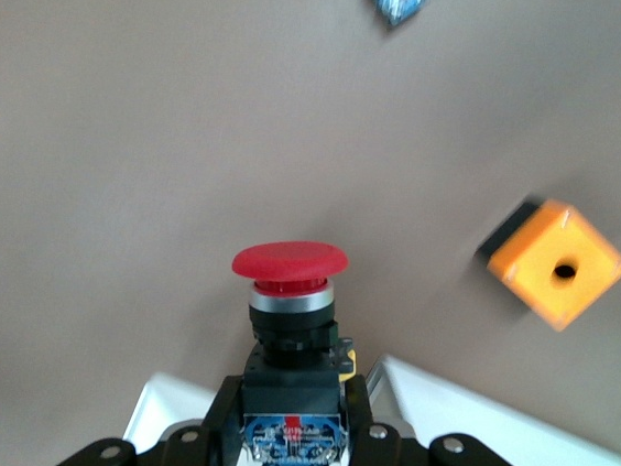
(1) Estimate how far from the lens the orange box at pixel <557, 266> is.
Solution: The depth is 0.349 m.
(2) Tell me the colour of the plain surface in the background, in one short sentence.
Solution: The background surface is a plain brownish grey.
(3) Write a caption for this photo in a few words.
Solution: Red push button above a robot gripper
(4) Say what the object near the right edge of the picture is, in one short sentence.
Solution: It is an orange and black box with a dark round hole in it.
